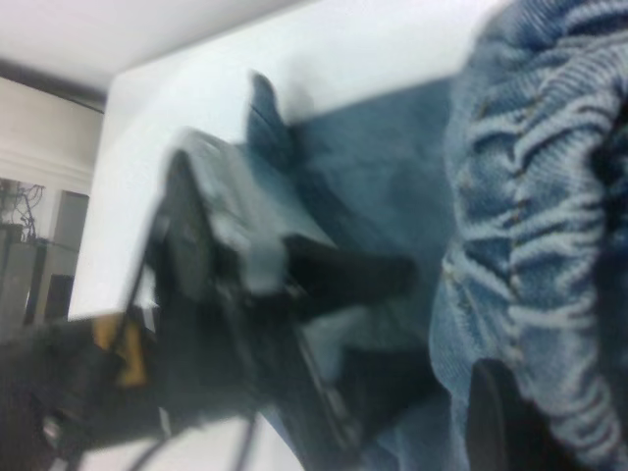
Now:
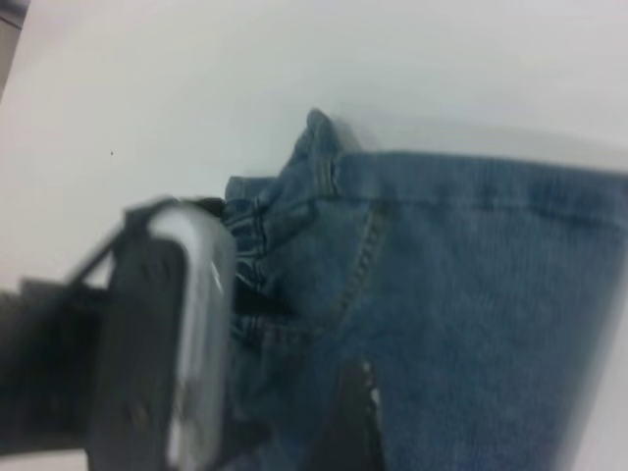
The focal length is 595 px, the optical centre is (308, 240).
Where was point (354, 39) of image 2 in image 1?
[415, 42]
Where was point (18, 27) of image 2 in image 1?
[101, 112]
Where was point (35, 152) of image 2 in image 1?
[125, 220]
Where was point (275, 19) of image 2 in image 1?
[332, 43]
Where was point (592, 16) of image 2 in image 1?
out of view
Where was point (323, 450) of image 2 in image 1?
on the gripper
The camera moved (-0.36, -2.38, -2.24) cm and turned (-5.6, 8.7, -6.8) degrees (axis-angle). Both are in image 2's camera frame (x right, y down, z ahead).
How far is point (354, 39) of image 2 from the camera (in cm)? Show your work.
Same point in image 1: (415, 42)
Lens distortion: small
Corrected for the turn = (415, 42) rotated by (5.6, -8.7, 6.8) degrees = (352, -11)
Disparity in y = -11 - 39 = -50 px
Pixels from centre = -11 - 240 = -251 px
Depth = (focal length · move down - pixels from centre · move ahead) / disparity = (595 · (-2.38) - (-251) · (-2.24)) / (-50) = (-1416.1 - 562.24) / (-50) = -1978.34 / (-50) = 39.6 cm
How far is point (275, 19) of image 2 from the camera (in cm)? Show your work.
Same point in image 1: (332, 43)
Lens distortion: small
Corrected for the turn = (332, 43) rotated by (5.6, -8.7, 6.8) degrees = (268, -25)
Disparity in y = -25 - 19 = -44 px
Pixels from centre = -25 - 240 = -265 px
Depth = (focal length · move down - pixels from centre · move ahead) / disparity = (595 · (-2.38) - (-265) · (-2.24)) / (-44) = (-1416.1 - 593.6) / (-44) = -2009.7 / (-44) = 45.7 cm
